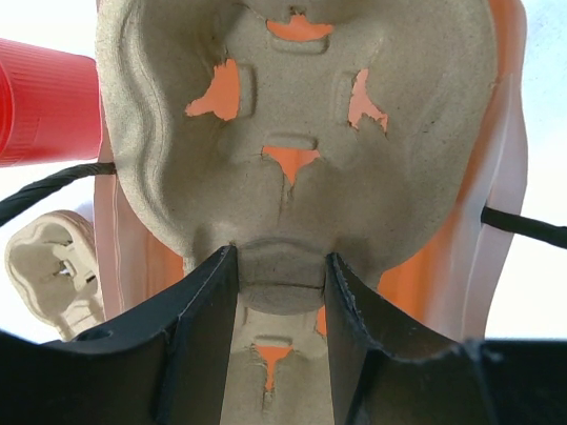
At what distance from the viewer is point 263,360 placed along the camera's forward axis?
0.20 metres

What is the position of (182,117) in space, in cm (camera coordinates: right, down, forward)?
(-3.1, -2.9, 12.8)

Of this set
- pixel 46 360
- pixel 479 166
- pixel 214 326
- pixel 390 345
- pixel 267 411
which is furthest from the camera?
pixel 267 411

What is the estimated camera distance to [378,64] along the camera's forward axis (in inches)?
5.18

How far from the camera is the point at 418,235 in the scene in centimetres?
13.3

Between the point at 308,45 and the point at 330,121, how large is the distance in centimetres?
3.0

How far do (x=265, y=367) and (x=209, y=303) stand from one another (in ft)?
0.36

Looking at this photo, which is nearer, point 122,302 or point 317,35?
point 317,35

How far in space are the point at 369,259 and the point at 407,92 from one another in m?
0.06

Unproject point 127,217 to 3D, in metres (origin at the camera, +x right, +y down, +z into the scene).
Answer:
(-0.055, 0.002, 0.146)

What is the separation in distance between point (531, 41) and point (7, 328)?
641mm

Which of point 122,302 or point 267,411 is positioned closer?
point 122,302

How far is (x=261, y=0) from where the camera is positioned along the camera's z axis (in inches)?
4.37

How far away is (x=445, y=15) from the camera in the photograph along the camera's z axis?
0.334 ft

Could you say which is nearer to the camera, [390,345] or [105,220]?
[390,345]

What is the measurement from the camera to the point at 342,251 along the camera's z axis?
144mm

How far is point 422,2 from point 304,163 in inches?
2.85

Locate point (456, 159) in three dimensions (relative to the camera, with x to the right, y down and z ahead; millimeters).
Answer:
(51, -16, 121)

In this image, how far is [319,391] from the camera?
0.622 feet

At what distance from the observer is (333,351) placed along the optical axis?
0.11m

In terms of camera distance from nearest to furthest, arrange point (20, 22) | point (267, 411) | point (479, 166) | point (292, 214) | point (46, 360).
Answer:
point (46, 360) < point (479, 166) < point (292, 214) < point (267, 411) < point (20, 22)

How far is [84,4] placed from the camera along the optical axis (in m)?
0.41

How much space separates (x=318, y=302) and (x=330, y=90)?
7.6 cm
